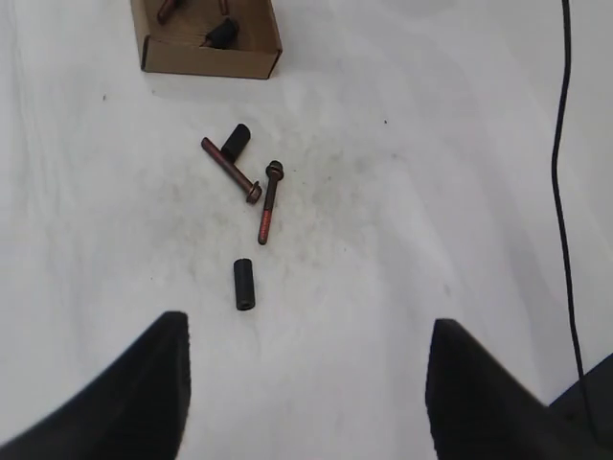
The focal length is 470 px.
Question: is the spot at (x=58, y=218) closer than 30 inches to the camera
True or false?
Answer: True

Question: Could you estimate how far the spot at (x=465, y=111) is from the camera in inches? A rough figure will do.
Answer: ~24 inches

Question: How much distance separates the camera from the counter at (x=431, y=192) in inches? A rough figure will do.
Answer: ~21 inches

